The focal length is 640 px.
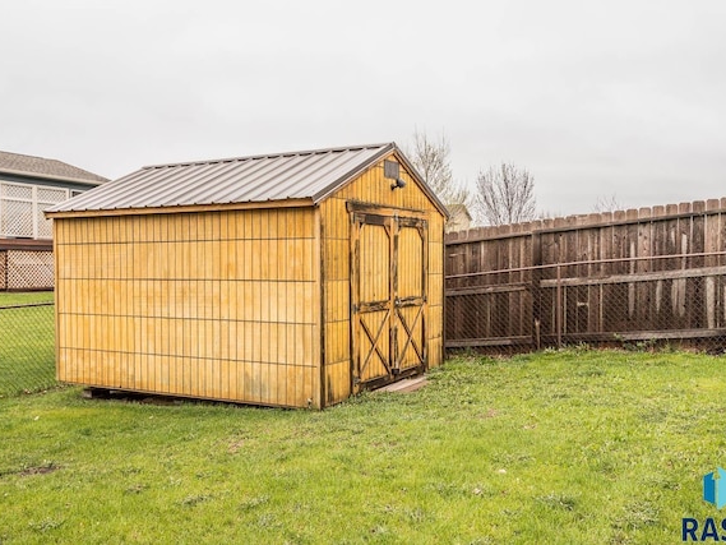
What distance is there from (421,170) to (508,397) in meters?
18.4

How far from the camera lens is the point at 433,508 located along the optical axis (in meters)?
4.04

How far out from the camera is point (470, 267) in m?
10.4

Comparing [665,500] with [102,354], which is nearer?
[665,500]

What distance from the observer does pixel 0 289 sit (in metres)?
18.5

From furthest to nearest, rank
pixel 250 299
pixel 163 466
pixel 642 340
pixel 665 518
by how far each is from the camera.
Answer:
pixel 642 340, pixel 250 299, pixel 163 466, pixel 665 518

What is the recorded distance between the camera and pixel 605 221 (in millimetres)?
9224

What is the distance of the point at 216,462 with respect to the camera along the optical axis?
17.1 feet

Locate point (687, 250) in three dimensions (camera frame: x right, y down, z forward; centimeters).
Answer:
(437, -29, 874)

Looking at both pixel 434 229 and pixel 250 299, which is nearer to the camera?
pixel 250 299

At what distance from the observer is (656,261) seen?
29.3 feet

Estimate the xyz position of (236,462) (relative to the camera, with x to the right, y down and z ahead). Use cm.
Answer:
(-102, 154, 516)

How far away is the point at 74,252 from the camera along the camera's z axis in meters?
8.70

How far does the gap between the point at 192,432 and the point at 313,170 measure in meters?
3.48

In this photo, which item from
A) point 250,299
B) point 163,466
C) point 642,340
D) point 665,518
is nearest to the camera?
point 665,518

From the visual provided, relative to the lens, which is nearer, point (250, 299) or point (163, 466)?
point (163, 466)

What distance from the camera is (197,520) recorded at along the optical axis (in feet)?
13.2

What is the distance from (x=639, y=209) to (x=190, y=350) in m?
6.35

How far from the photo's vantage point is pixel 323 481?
4.60 meters

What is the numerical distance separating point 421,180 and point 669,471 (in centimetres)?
567

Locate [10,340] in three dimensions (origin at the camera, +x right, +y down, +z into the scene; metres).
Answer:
(-6.51, 1.25, 11.74)

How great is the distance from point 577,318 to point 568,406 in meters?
3.49

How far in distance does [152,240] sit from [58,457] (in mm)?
3135
